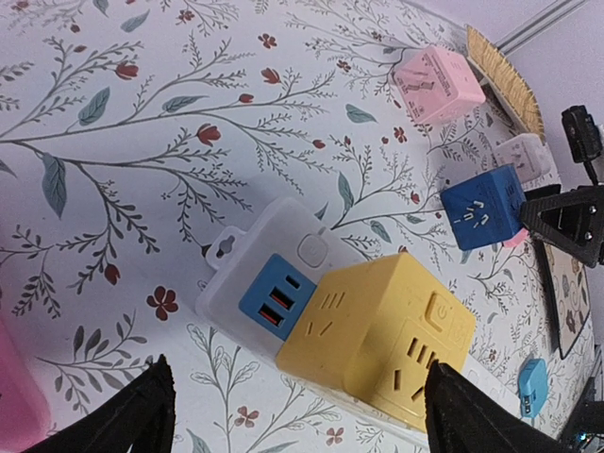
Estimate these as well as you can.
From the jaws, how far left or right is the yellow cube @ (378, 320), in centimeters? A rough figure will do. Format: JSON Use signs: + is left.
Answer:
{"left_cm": -3}
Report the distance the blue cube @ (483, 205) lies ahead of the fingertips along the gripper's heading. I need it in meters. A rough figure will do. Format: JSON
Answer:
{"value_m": 0.16}
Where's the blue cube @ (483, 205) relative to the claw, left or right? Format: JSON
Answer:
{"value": "right"}
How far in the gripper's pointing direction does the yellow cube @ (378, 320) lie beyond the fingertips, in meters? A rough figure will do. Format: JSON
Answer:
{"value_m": 0.02}
